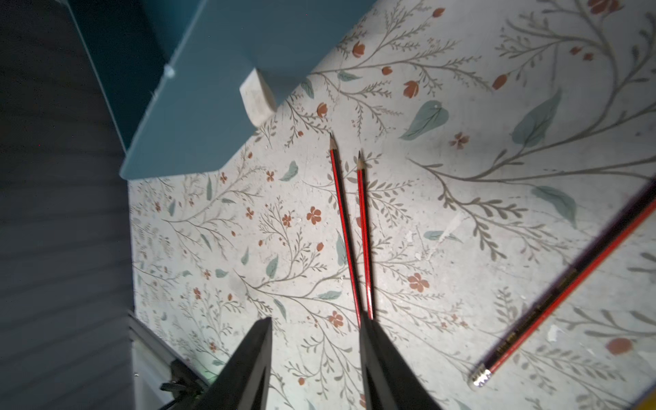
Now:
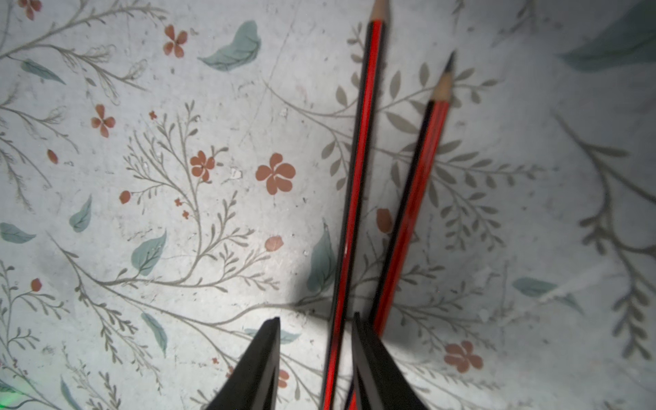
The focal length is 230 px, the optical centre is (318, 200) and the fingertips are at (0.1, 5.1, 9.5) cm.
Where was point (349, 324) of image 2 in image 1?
[360, 279]
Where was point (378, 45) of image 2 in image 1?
[335, 156]
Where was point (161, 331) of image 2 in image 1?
[282, 307]
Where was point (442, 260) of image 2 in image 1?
[389, 233]
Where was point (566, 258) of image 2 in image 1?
[441, 216]
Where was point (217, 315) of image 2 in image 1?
[304, 291]
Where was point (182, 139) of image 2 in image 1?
[278, 211]
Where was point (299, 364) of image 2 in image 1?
[345, 308]
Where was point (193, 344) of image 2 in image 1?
[297, 311]
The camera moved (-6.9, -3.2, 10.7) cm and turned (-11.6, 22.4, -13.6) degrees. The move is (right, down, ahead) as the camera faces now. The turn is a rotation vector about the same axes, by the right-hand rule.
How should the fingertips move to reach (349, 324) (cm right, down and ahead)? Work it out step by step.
In image 1: (360, 279)
Lens distortion: small
Corrected for the turn = (360, 279) rotated by (11.6, -22.4, 13.6) degrees = (256, 227)
Parallax in y = 227 - 324 = -97 px
Pixels from centre = 227 - 200 = 27 px
Depth = (focal length * move down - pixels from centre * move ahead) / parallax = (230 * (-3.2) - 27 * 10.7) / (-97) = (-736 - 288.9) / (-97) = -1024.9 / (-97) = 10.6 cm
Right of the camera: about 1.4 cm
Down from the camera: about 5.4 cm
Offset = (right, down, depth) - fingertips = (1.4, 5.4, 10.6) - (0.1, 5.1, 9.5) = (1.3, 0.3, 1.1) cm
Would the fingertips close on that exact spot? maybe
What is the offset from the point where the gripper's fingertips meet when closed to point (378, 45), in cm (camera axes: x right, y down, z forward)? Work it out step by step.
In image 1: (335, 156)
Lens distortion: small
Corrected for the turn = (335, 156) rotated by (11.6, -22.4, 13.6) degrees = (259, 96)
Parallax in x = 259 - 378 = -119 px
Pixels from centre = 259 - 318 = -59 px
Depth = (focal length * move right - pixels from centre * move ahead) / parallax = (230 * (-6.9) - (-59) * 10.7) / (-119) = (-1587 - (-631.3)) / (-119) = -955.7 / (-119) = 8.0 cm
Right of the camera: about 2.1 cm
Down from the camera: about -5.1 cm
Offset = (right, down, depth) - fingertips = (2.1, -5.1, 8.0) - (0.1, 5.1, 9.5) = (2.0, -10.2, -1.5) cm
Would the fingertips close on that exact spot? no
